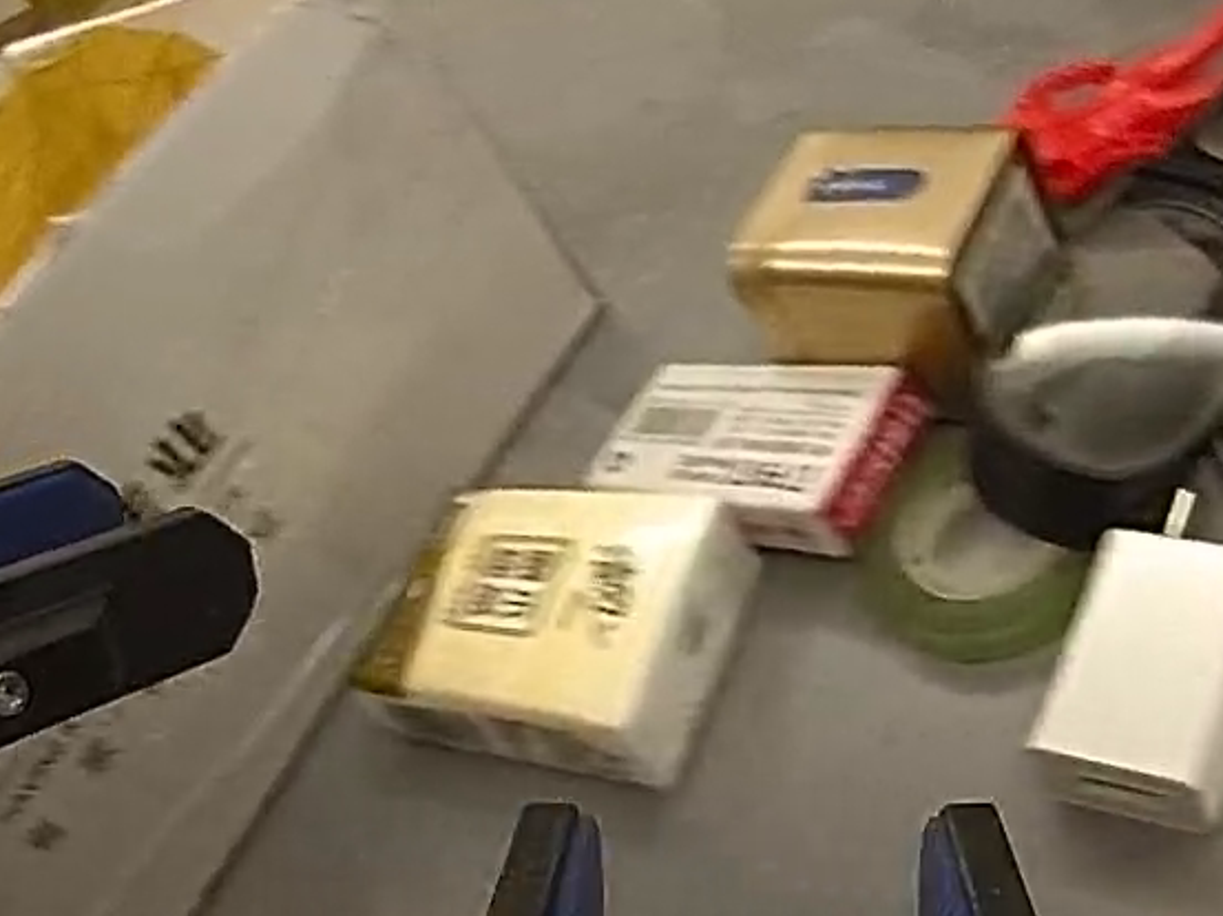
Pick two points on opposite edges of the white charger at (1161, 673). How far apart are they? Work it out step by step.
Actual size ≈ 4.6 cm
Edges: (1114, 810), (1207, 543)
Apparent size = √((1207 − 1114)² + (810 − 543)²) = 283 px
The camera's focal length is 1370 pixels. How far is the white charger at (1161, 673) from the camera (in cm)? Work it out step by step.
Depth = focal length × actual size / apparent size = 1370 × 4.6 / 283 = 22.3 cm
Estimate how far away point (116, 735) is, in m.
0.267
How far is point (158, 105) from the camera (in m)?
0.395
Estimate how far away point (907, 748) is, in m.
0.241
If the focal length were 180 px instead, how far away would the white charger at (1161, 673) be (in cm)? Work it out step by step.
Depth = focal length × actual size / apparent size = 180 × 4.6 / 283 = 2.9 cm
